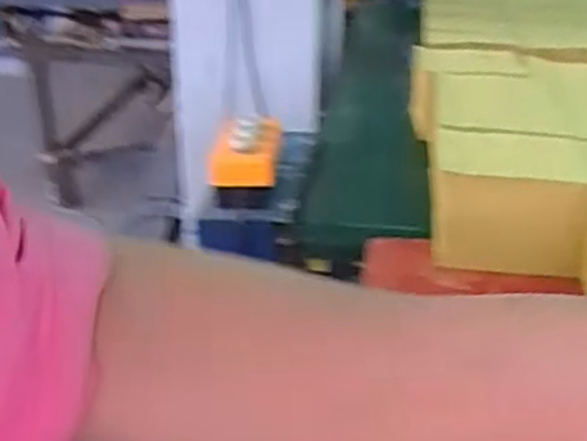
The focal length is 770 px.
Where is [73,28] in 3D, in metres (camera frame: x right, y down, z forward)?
(-0.666, -0.582, 2.356)

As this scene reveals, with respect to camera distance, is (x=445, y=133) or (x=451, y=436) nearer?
(x=451, y=436)

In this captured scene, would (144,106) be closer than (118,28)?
No

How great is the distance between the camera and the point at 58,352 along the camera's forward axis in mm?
274

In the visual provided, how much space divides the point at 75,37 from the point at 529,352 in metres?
2.37

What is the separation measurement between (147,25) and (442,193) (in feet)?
5.11

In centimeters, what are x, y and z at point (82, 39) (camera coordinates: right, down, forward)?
(-65.3, -56.3, 240.8)

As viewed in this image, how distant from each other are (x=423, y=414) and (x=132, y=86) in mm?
2642

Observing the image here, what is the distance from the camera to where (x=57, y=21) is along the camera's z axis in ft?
7.58

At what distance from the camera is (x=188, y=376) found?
299mm

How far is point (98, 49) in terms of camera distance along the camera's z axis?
2.51m

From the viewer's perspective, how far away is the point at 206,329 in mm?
304

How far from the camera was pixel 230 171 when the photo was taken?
94.3cm

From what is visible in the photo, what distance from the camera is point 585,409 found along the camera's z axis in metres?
0.23

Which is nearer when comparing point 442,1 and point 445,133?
point 445,133

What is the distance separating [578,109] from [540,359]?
1.08m

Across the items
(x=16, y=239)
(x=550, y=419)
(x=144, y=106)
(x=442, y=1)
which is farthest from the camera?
(x=144, y=106)

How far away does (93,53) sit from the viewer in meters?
2.57

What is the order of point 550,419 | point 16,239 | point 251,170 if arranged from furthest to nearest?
point 251,170
point 16,239
point 550,419

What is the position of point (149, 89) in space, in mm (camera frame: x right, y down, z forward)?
(-533, -487, 2878)

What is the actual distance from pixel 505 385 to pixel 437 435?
0.104 feet

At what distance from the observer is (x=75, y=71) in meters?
2.71

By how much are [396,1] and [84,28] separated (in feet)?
3.10
